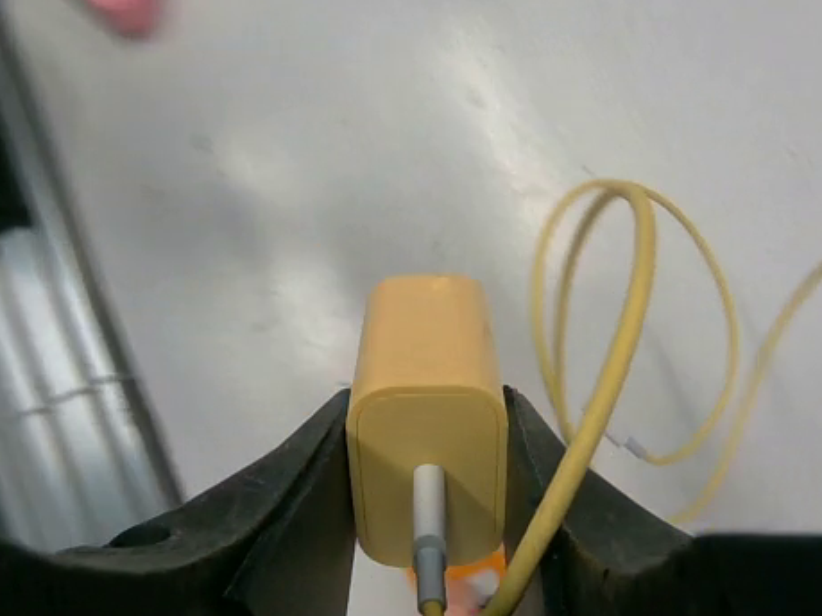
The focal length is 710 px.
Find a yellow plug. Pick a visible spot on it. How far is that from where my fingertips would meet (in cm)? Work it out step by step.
Where the fingertips would meet: at (431, 405), depth ≈ 14.9 cm
Yellow plug: at (428, 403), depth ≈ 11.5 cm
Ahead = object depth − fingertip depth = 11.5 − 14.9 = -3.4 cm
Right of the fingertips ≈ 0.1 cm
Down from the fingertips ≈ -0.5 cm
Straight-line distance = √(ahead² + right² + down²) = √((-3.4)² + 0.1² + (-0.5)²) = 3.4 cm
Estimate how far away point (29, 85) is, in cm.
42.5
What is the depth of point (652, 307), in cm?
38.2
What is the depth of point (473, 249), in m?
0.393
